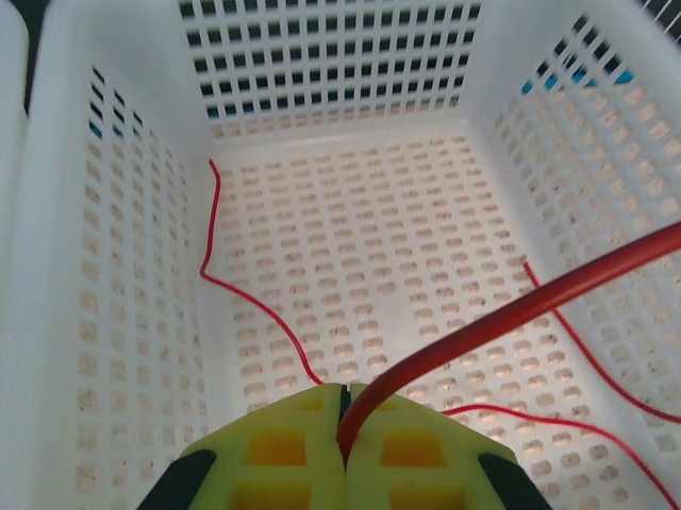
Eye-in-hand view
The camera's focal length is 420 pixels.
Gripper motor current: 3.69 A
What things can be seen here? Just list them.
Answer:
Gripper fingers, red wires, a perforated white basket
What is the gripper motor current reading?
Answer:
3.69 A
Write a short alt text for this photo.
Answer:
A yellow-green gripper holds a red wire above a white plastic basket with more red wires in it.
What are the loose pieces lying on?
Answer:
They are lying on the white, hole-patterned floor of a plastic container.
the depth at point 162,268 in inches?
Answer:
7.4
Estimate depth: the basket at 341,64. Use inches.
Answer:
9.4
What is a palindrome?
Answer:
A palindrome is a word or phrase that reads the same forwards and backwards, such as "level".
